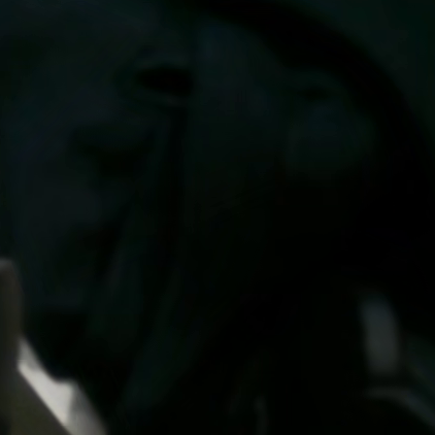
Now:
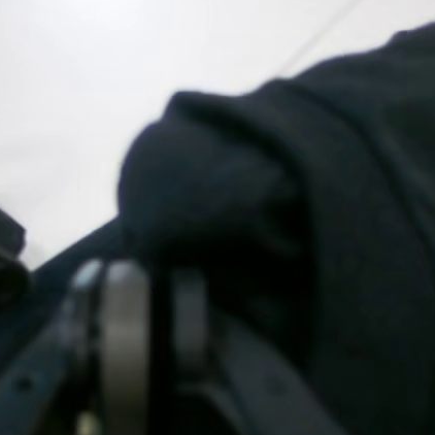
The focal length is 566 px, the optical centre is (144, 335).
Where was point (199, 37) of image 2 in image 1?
out of view
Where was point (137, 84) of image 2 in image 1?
out of view
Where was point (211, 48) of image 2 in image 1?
out of view
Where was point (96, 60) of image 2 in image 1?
out of view
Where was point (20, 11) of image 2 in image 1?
out of view
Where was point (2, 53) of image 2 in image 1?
out of view
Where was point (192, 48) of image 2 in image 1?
out of view
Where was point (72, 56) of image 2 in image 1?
out of view
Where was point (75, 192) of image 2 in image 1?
out of view
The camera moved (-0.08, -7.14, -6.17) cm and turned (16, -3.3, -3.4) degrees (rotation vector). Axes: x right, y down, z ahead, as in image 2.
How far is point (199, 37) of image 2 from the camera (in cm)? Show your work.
In image 1: out of view, so can't triangulate
Depth: about 24.9 cm
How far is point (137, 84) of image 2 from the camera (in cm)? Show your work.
In image 1: out of view, so can't triangulate
Depth: about 25.6 cm
